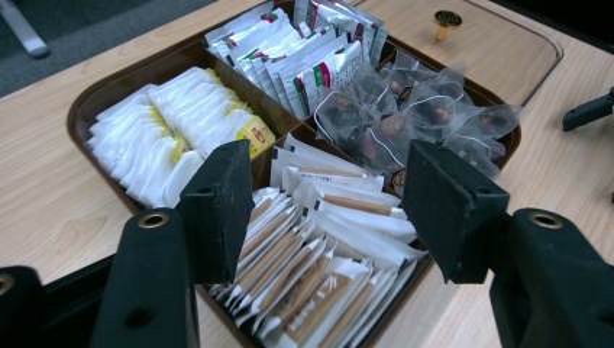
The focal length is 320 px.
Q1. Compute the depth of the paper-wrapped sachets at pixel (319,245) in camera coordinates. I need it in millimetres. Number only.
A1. 186

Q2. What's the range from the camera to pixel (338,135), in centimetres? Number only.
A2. 22.2

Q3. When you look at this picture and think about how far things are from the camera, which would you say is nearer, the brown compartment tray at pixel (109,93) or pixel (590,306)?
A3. pixel (590,306)

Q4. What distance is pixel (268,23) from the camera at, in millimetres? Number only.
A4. 288

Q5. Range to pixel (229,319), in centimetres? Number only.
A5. 16.3

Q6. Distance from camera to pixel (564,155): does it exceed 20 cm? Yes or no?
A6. Yes.

